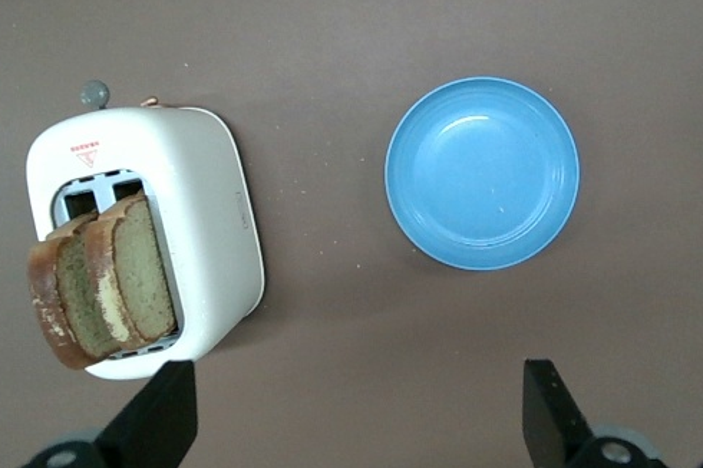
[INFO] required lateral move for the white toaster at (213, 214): left
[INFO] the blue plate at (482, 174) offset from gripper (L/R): right: 10 centimetres
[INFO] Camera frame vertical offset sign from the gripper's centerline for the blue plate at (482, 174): up
